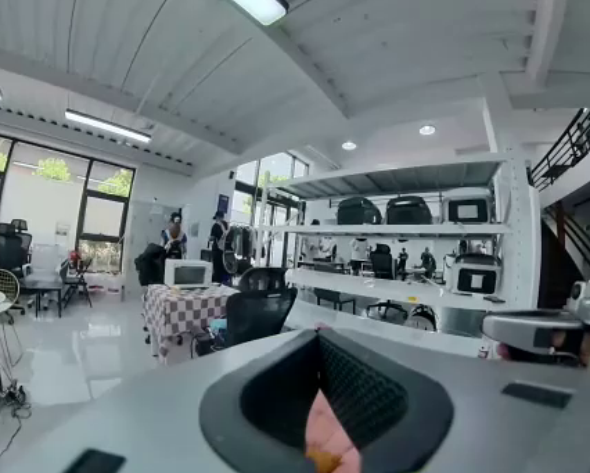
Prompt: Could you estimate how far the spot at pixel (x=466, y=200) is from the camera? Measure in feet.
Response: Approximately 3.2 feet.

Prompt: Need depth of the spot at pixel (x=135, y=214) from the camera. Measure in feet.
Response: Approximately 11.2 feet.

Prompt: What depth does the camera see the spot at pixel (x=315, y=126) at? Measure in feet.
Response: Approximately 7.5 feet.

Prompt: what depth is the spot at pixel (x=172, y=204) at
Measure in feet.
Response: Approximately 12.9 feet.

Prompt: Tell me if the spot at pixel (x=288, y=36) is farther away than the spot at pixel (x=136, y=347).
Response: Nope.

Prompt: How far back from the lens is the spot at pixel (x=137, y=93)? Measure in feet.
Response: Approximately 6.1 feet.

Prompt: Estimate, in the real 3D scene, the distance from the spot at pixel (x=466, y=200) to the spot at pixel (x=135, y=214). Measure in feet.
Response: Approximately 15.3 feet.

